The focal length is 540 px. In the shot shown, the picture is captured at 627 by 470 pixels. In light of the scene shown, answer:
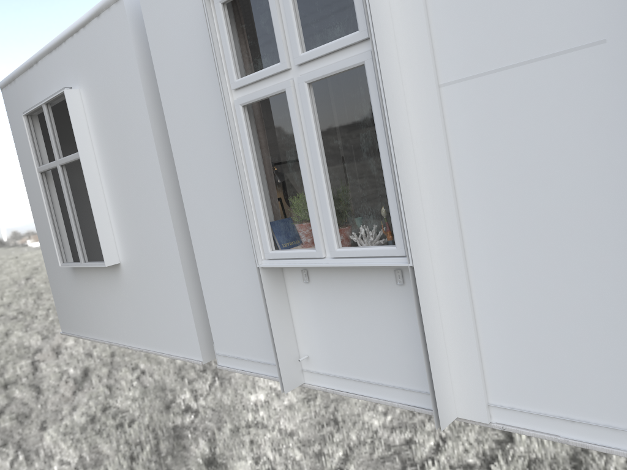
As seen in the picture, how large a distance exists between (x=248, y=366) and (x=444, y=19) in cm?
256

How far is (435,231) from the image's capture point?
2.47m

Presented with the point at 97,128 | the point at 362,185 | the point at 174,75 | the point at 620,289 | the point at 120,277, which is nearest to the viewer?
the point at 620,289

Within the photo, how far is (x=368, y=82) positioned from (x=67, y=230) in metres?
4.96

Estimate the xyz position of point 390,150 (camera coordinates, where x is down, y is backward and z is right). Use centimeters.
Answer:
(-36, -238, 34)

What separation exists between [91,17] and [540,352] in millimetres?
3934

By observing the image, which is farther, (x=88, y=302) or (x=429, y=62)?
(x=88, y=302)

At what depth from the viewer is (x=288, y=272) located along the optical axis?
10.7 ft

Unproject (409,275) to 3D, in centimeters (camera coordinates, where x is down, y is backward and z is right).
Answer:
(21, -265, 47)

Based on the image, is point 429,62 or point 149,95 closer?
point 429,62

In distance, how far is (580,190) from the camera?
2029 mm

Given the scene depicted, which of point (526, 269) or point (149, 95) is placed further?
point (149, 95)

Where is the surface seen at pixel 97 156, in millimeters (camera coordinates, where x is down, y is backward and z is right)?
(-655, -4632, -1841)

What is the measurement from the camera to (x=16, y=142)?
5847 millimetres

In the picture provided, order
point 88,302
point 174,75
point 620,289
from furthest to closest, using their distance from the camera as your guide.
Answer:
point 88,302 > point 174,75 > point 620,289

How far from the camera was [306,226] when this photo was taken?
291 cm

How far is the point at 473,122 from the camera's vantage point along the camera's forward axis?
2257 mm

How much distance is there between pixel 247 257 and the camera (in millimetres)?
3511

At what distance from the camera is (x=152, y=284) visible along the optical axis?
4.45 meters

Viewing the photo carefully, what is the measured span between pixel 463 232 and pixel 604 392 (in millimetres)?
835

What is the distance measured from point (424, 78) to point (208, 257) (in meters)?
2.09

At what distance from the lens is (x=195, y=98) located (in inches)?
139

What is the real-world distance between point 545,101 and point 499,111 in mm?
184
